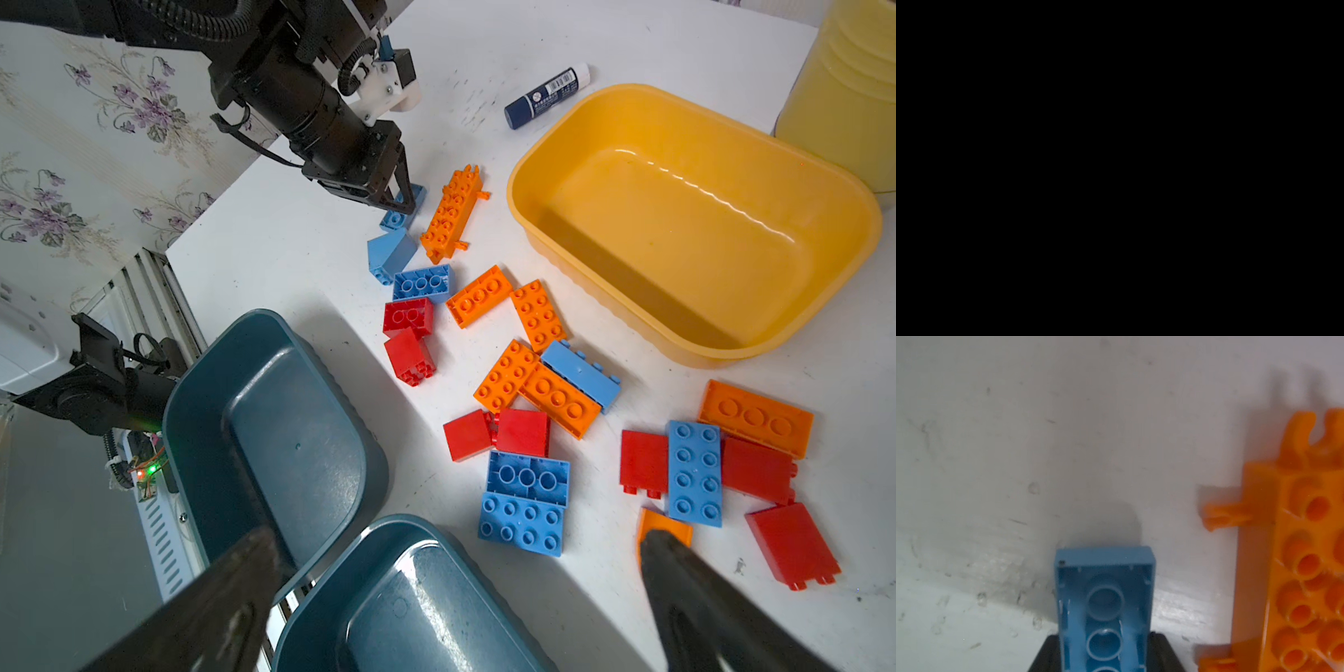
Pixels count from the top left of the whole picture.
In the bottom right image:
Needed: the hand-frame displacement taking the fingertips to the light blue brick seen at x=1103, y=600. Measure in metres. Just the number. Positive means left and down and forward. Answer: (0.000, -0.018, 0.005)
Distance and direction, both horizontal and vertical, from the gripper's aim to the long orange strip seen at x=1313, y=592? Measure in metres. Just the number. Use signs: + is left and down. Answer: (-0.067, -0.023)
